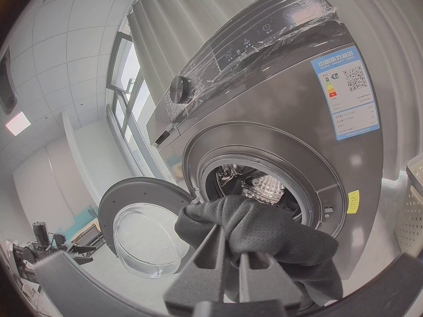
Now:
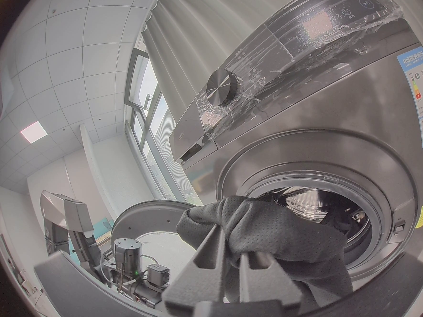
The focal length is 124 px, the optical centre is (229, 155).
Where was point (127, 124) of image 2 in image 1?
[109, 108]
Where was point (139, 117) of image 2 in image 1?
[120, 101]
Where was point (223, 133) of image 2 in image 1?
[182, 123]
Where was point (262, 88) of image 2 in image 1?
[202, 93]
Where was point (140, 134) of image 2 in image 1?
[122, 118]
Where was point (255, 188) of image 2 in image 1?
[207, 165]
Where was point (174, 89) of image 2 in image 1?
[155, 75]
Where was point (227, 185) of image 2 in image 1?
[190, 163]
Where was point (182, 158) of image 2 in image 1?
[156, 142]
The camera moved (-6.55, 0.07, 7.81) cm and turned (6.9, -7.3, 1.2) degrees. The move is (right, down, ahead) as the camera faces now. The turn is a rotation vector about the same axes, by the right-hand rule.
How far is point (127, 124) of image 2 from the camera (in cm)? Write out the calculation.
In image 1: (109, 108)
Lens distortion: too large to triangulate
Depth by eye ≈ 305.4 cm
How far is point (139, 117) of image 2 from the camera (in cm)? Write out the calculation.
In image 1: (120, 101)
Lens distortion: too large to triangulate
Depth by eye ≈ 245.3 cm
